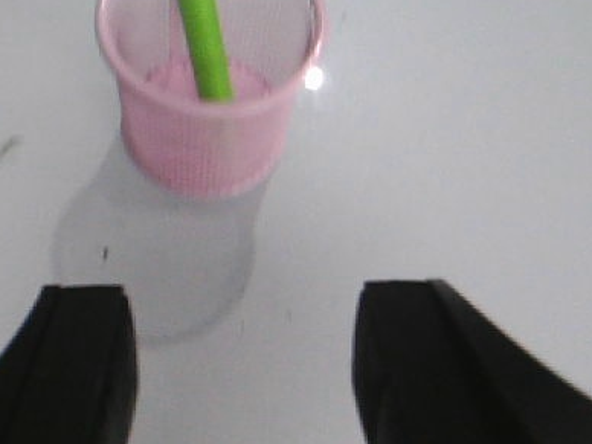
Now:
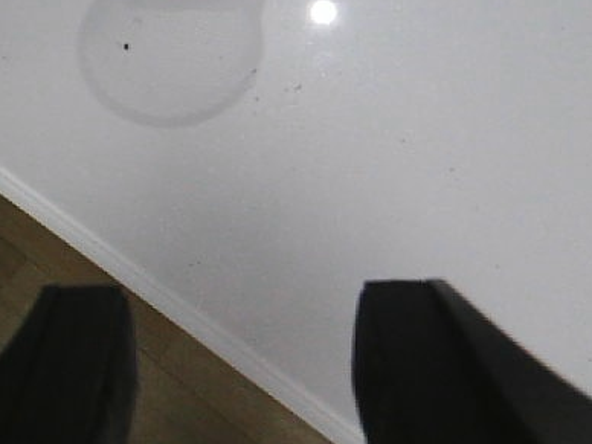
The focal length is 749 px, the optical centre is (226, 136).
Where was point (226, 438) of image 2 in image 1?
out of view
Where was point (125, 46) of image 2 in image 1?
[105, 253]
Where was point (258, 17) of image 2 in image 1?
[249, 230]
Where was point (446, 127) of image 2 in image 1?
hidden
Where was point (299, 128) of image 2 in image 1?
[285, 367]
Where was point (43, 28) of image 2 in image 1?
[18, 225]
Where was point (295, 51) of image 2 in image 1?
[285, 273]
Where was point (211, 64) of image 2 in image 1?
[195, 282]
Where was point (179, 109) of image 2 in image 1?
[157, 333]
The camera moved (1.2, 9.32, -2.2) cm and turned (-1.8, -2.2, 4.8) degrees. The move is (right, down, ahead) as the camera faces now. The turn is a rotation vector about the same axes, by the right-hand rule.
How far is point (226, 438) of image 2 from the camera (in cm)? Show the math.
Same point in image 1: out of view, so can't triangulate
Estimated depth ≈ 103.2 cm
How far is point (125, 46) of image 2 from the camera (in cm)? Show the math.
Same point in image 1: (105, 253)
Lens distortion: small
Corrected for the turn = (105, 253) rotated by (1.8, 2.2, -4.8) degrees = (144, 237)
Disparity in y = 237 − 46 = 191 px
Pixels from centre = 237 − 136 = 101 px
Depth = (focal length × move down − pixels from centre × move ahead) / disparity = (749 × 9.32 − 101 × (-2.2)) / 191 = (6980.68 − (-222.2)) / 191 = 7202.88 / 191 = 37.7 cm
